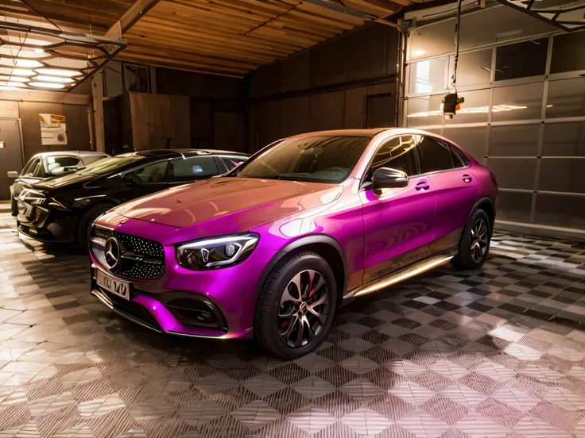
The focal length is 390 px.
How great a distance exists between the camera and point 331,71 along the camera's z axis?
11070 mm

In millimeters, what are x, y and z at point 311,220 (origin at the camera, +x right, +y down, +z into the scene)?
(116, 12, 2424)

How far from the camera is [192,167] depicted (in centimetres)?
558

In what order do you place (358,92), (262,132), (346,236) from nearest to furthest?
1. (346,236)
2. (358,92)
3. (262,132)

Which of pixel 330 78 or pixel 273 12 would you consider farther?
pixel 330 78

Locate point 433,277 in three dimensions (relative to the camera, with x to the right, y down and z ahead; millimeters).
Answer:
(1537, 636, 4254)

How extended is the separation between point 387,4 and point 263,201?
7.50 meters

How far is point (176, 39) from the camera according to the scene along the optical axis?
9.81 metres

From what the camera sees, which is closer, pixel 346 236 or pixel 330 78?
pixel 346 236

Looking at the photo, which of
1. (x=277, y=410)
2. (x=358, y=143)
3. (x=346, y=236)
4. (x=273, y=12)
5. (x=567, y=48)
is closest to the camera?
(x=277, y=410)

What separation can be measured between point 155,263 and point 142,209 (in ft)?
1.78

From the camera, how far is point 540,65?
6.90 metres

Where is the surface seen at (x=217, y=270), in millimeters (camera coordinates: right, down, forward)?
(-409, 284, 2127)

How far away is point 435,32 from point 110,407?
9.11 meters

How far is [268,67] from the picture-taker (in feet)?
43.4

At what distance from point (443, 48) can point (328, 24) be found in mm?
2737

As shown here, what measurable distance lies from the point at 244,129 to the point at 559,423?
1386 centimetres

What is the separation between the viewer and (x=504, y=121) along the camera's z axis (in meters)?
7.43

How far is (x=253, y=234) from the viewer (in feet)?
7.22

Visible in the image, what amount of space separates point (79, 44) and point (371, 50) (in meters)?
6.66

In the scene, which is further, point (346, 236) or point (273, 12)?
point (273, 12)

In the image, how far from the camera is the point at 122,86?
13180mm

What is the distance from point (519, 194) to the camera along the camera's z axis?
749 centimetres
